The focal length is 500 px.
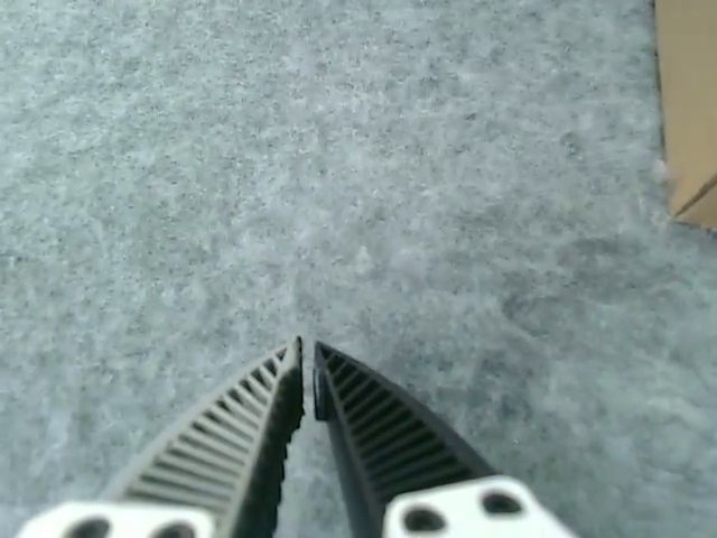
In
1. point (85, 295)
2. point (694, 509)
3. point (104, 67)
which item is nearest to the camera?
point (694, 509)

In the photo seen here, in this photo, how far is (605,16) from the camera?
220 mm

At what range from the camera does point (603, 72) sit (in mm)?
208

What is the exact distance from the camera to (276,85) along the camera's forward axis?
21.4 cm

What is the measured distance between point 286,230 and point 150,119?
79 mm

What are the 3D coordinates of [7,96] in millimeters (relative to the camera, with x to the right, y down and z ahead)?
(-152, -75, 218)

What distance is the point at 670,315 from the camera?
0.168 meters

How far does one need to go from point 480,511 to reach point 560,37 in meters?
0.210

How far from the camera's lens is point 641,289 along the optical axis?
172 millimetres

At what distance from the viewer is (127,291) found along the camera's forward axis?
7.10 inches

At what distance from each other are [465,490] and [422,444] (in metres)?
0.016

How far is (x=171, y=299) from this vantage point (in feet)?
0.586

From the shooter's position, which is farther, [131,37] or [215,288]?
[131,37]

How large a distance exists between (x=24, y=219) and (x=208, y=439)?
153 millimetres

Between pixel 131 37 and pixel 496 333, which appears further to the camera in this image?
pixel 131 37

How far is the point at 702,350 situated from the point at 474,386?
75 mm

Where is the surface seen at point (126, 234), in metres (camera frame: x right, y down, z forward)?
(-0.087, -0.013, 0.189)

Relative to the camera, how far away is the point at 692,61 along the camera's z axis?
0.177 m

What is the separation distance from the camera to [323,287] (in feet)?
0.583

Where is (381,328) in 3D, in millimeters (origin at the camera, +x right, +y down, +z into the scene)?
(8, 20, 171)

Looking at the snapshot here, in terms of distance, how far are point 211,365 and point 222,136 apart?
9.3cm

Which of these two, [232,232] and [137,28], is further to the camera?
[137,28]

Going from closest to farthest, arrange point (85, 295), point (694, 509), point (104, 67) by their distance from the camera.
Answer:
point (694, 509)
point (85, 295)
point (104, 67)
